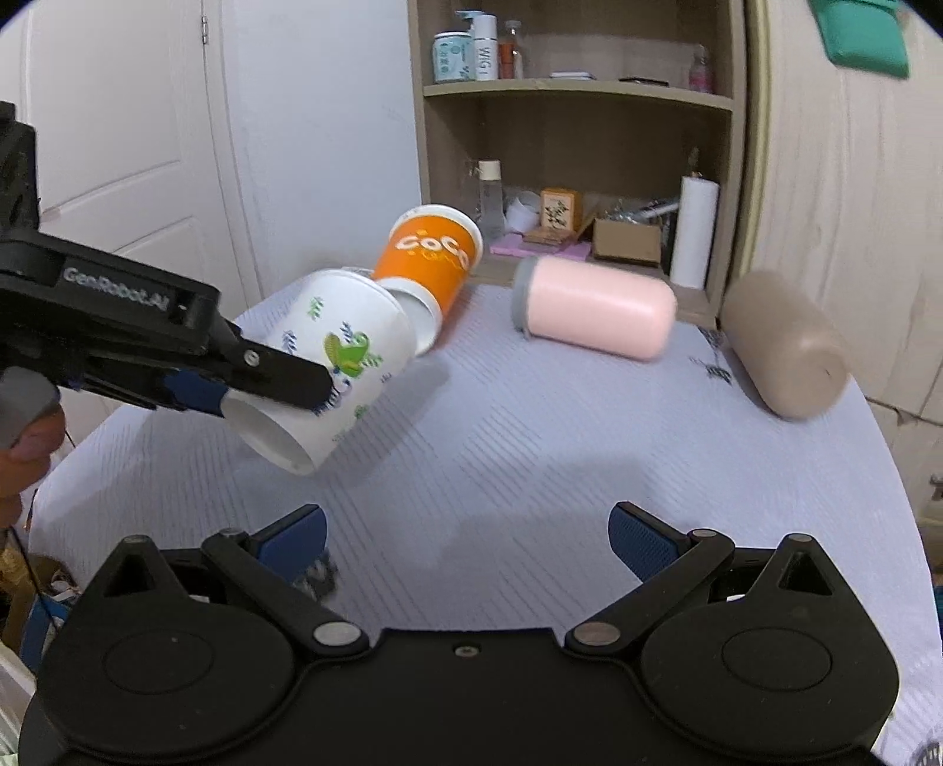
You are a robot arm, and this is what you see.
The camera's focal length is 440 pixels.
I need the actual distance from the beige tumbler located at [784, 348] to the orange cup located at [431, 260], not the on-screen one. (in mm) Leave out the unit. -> 256
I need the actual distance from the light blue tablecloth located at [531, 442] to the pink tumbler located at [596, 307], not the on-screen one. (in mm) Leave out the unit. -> 113
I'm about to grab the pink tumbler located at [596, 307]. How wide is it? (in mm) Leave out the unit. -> 62
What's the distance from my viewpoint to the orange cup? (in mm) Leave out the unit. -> 316
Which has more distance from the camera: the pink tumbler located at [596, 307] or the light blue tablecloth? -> pink tumbler
